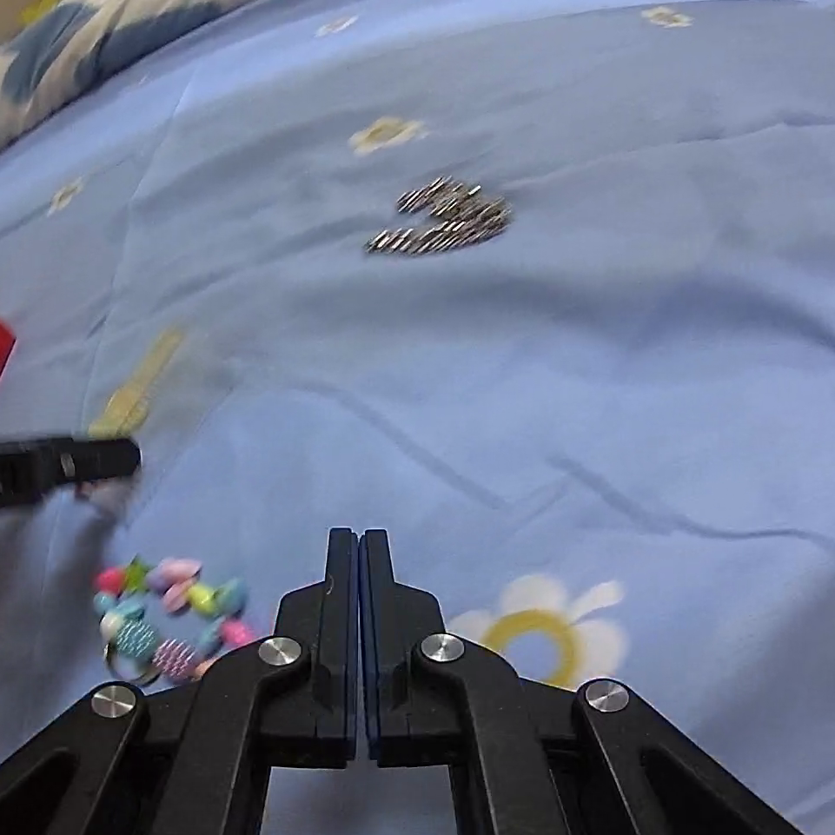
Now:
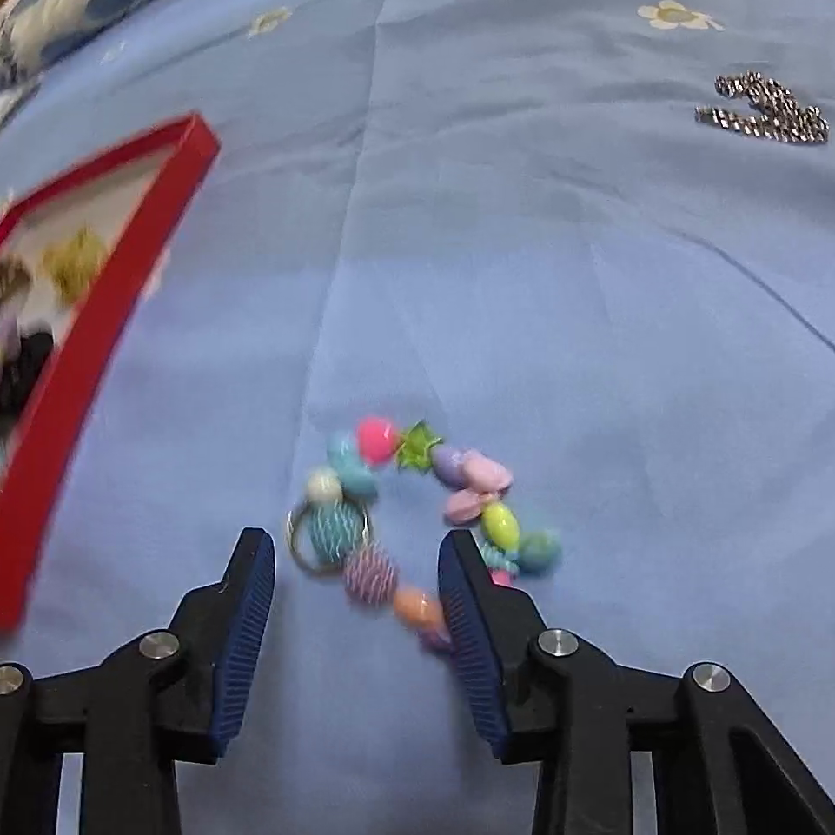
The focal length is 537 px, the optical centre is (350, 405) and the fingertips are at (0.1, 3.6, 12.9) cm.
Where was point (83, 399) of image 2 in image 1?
out of view
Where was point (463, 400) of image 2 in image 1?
[145, 547]
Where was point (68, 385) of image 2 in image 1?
out of view
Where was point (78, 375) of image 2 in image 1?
out of view
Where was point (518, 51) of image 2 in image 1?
[233, 214]
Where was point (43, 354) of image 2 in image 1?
out of view
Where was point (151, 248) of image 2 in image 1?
out of view
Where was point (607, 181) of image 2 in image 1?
[257, 346]
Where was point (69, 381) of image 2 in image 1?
out of view
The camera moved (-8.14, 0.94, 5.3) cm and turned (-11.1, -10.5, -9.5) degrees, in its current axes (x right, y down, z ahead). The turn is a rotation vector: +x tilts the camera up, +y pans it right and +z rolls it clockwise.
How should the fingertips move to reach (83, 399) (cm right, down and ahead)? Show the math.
Same point in image 1: out of view, so can't triangulate
Depth by eye ≈ 20.0 cm
Right of the camera ≈ -10.9 cm
Down from the camera ≈ -0.3 cm
Offset = (right, down, depth) − fingertips = (-10.9, -0.3, 20.0) − (0.1, 3.6, 12.9) = (-11.0, -3.9, 7.1) cm
Is that point where the fingertips would close? no
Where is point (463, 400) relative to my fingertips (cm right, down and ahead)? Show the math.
Same point in image 1: (145, 547)
Lens distortion: too large to triangulate
Depth by eye ≈ 14.5 cm
Right of the camera = (x − centre x) × depth / focal length = (463 − 350) × 14.5 / 537 = 3.1 cm
Down from the camera = (y − centre y) × depth / focal length = (400 − 405) × 14.5 / 537 = -0.1 cm
Offset = (right, down, depth) − fingertips = (3.1, -0.1, 14.5) − (0.1, 3.6, 12.9) = (3.0, -3.7, 1.6) cm
Is that point where the fingertips would close? no
